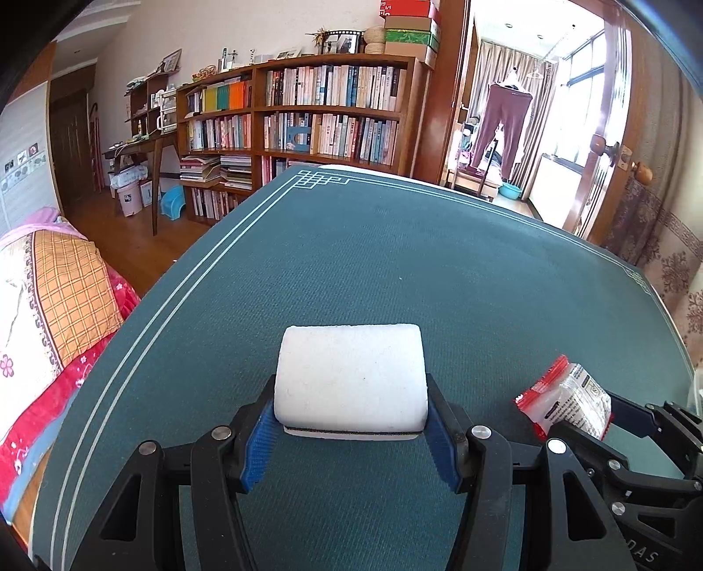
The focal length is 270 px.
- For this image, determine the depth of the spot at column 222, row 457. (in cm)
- 6.5 centimetres
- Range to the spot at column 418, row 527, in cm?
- 9.7 centimetres
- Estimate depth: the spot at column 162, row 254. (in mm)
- 1437 millimetres
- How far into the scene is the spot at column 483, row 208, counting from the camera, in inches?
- 14.2 inches
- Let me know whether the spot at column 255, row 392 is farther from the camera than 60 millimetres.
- yep
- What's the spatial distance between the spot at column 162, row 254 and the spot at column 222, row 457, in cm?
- 188.0 centimetres
